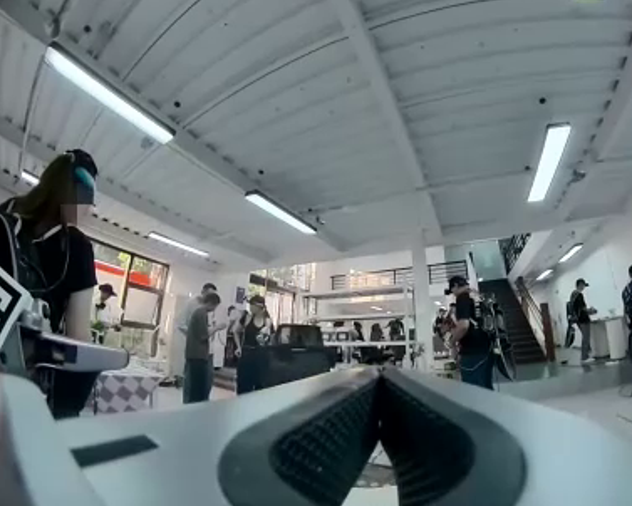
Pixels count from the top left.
When you look at this photo, can you tell me which of the two, point (403, 206) or point (386, 170), is positioned farther away from the camera that took it? point (403, 206)
Say the depth of point (312, 359). (Unit: feet) approx. 5.4 feet
Is point (361, 330) at less than 7 feet from the camera? Write 1 for yes and 0 for no. 0
is point (473, 86) closer than 8.7 feet to the camera
Write 1 for yes and 0 for no. 1
Under 3 feet from the camera, point (379, 54)? Write 1 for yes and 0 for no. 0
Tell me how far into the scene point (599, 387) sits, measured from the camera. (Unit: feet) approx. 6.4 feet
